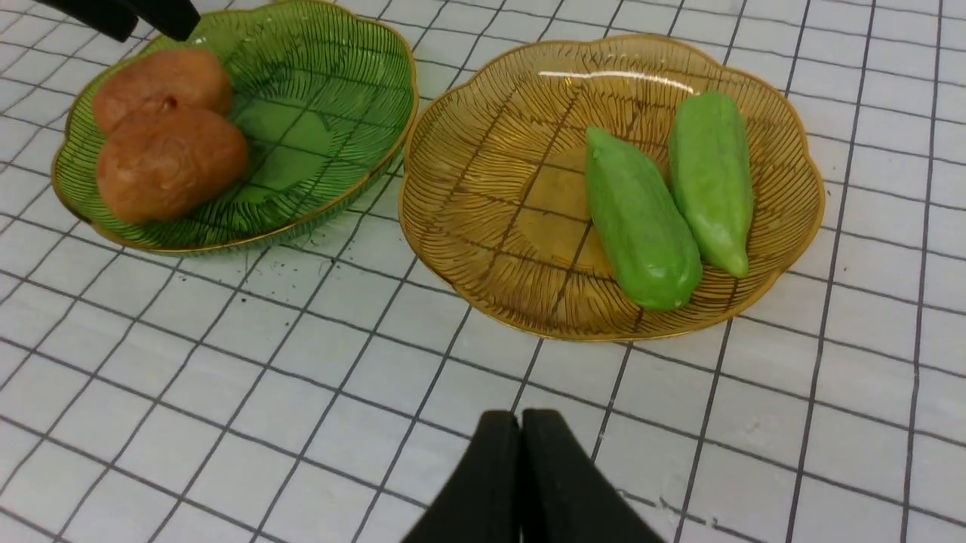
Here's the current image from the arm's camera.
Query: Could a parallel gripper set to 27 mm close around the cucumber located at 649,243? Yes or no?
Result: no
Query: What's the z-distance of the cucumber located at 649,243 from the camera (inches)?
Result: Depth: 14.4 in.
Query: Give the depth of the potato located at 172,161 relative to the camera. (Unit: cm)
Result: That's 42.3 cm.
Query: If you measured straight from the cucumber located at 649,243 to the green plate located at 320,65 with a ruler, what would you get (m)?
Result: About 0.323 m, straight-line.
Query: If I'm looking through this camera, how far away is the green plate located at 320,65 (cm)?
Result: Looks like 54.5 cm.
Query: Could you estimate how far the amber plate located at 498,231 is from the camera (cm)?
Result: Roughly 43.7 cm.
